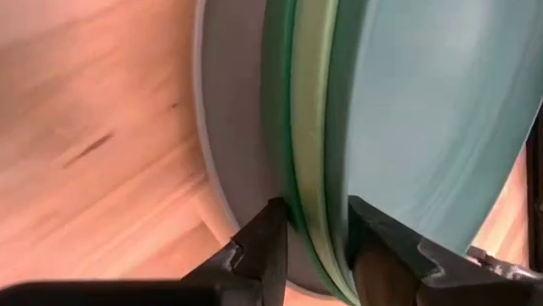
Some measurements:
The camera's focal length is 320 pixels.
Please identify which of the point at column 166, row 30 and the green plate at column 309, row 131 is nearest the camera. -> The green plate at column 309, row 131.
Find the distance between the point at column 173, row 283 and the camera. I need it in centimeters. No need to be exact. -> About 4 centimeters.
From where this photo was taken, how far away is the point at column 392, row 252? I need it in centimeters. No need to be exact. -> About 7 centimeters.
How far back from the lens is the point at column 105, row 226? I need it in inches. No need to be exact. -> About 5 inches.
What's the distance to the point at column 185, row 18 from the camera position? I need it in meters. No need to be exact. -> About 0.13 meters.
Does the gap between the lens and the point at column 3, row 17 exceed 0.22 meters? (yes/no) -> No.
